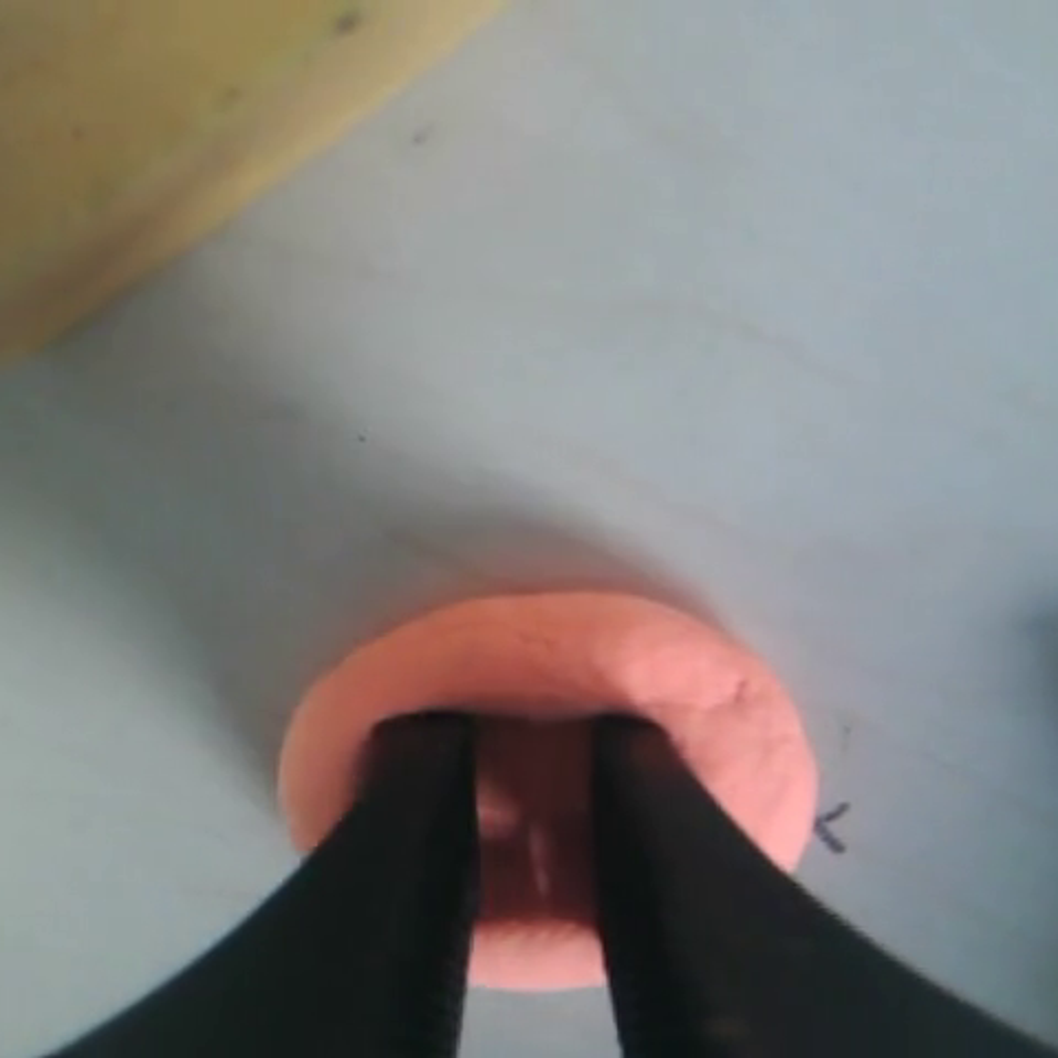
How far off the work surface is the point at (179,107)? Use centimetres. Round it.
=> roughly 4 cm
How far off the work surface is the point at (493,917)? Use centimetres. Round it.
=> roughly 2 cm
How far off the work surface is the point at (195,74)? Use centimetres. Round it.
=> roughly 3 cm
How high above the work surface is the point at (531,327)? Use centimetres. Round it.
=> roughly 0 cm
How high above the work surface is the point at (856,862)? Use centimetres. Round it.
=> roughly 0 cm
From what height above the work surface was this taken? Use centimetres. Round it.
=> roughly 12 cm
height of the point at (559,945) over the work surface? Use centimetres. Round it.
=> roughly 2 cm
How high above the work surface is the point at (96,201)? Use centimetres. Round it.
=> roughly 4 cm
